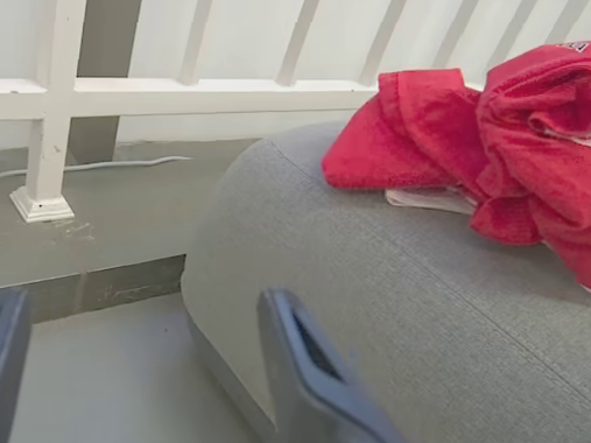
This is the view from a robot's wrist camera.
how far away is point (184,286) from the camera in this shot 649 mm.
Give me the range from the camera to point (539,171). 426 mm.
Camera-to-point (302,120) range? 1206 mm.
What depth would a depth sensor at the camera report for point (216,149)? 1127 mm.
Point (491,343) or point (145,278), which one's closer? Point (491,343).
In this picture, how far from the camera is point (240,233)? 567 mm.
